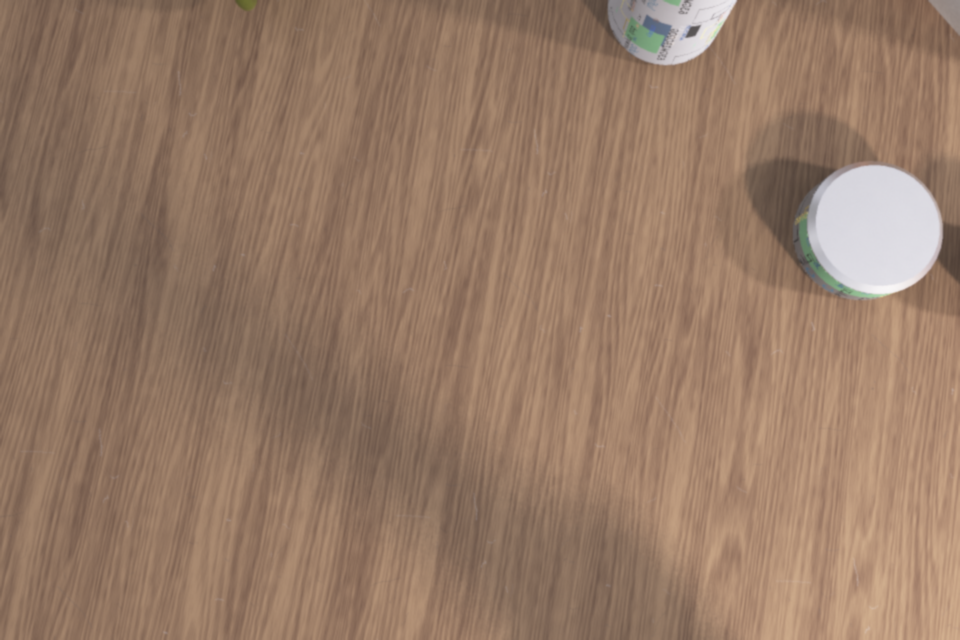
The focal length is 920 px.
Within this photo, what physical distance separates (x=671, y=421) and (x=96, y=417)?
14.54 inches

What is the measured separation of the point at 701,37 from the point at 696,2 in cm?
5.6

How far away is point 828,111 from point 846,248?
10.7 cm

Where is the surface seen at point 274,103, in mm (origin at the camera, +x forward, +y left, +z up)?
(619, 138, 145)

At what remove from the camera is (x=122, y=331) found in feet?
1.964

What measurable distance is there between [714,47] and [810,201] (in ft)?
0.421

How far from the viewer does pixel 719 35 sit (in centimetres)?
62.6

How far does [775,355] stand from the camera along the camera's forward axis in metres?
0.598

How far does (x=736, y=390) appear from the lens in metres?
0.595

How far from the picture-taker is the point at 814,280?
0.598 meters

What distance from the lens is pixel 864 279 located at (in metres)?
0.569

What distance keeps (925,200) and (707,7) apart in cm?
18.5

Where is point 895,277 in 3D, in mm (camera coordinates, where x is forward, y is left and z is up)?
(569, -257, 26)

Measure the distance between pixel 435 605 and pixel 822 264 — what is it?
0.322 metres

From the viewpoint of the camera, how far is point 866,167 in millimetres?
578

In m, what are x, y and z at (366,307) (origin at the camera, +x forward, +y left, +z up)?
(0.601, 0.074, 0.008)

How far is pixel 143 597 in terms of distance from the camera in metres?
0.577

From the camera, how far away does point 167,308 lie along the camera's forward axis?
0.601 meters
